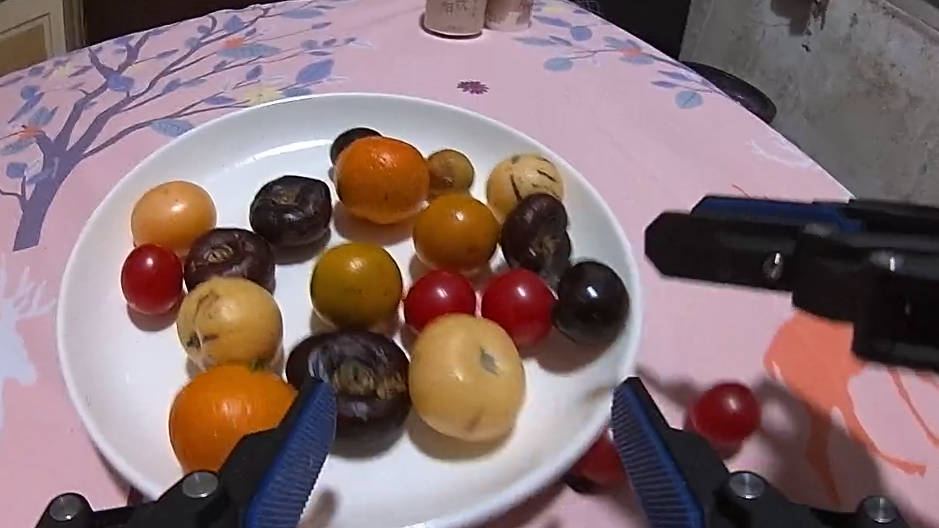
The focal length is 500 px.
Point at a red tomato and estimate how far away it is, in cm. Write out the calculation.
Pixel: (517, 300)
Opposite edges: (492, 280), (550, 330)
Span in the image = √((550 − 492)² + (330 − 280)²) = 77 px
Actual span ≈ 3.0 cm
Distance from the camera = focal length × actual span ÷ span in the image = 500 × 3.0 ÷ 77 = 19.5 cm
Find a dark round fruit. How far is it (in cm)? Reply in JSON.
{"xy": [293, 206], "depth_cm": 21.7}
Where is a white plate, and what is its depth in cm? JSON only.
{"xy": [409, 493], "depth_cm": 15.2}
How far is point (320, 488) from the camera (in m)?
0.150
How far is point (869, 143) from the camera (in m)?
1.064
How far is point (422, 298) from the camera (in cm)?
18.7
